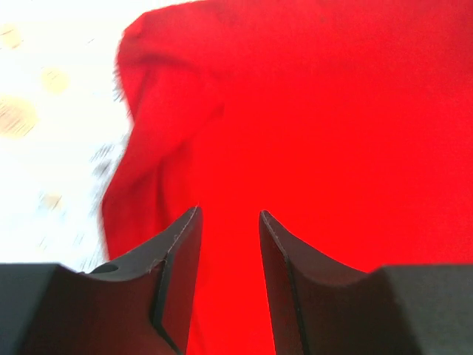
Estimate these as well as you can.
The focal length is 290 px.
Tool tip moves 0.09 metres along its heading. Still short of the t-shirt at (332, 111) afterwards? (Y/N)
=> Y.
Lateral offset, tool tip to the t-shirt at (332, 111) in metres?
=> The TCP must translate sideways to align with the t-shirt at (332, 111), by 0.091 metres right.
